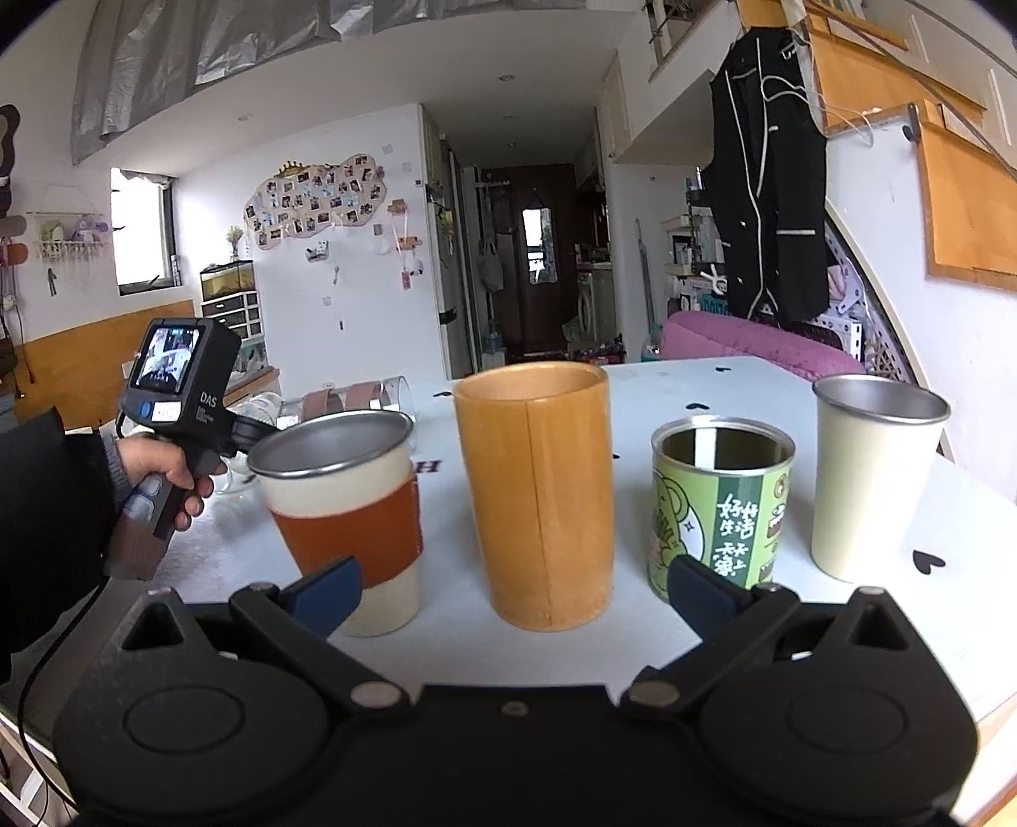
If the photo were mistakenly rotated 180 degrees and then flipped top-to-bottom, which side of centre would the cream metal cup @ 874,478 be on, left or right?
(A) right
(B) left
(B) left
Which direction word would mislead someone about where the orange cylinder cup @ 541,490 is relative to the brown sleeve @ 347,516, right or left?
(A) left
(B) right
(A) left
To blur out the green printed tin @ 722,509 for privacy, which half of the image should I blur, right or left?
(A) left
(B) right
(B) right
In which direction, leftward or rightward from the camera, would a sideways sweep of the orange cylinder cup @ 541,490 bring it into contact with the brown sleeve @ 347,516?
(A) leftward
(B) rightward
(A) leftward
